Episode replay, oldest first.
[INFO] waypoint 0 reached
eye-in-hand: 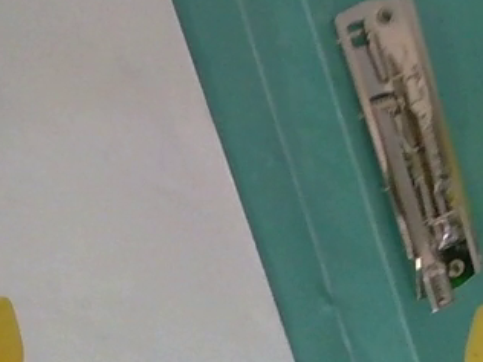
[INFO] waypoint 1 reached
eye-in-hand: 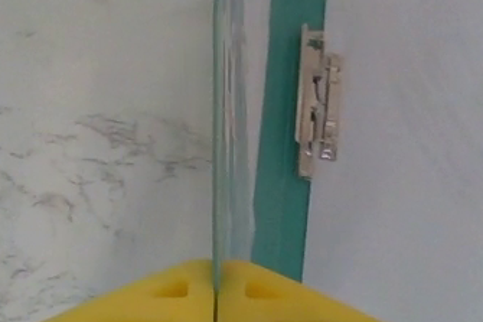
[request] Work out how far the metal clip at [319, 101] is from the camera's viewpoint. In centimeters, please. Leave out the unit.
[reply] 35
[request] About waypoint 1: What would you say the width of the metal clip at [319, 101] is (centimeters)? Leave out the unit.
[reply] 3
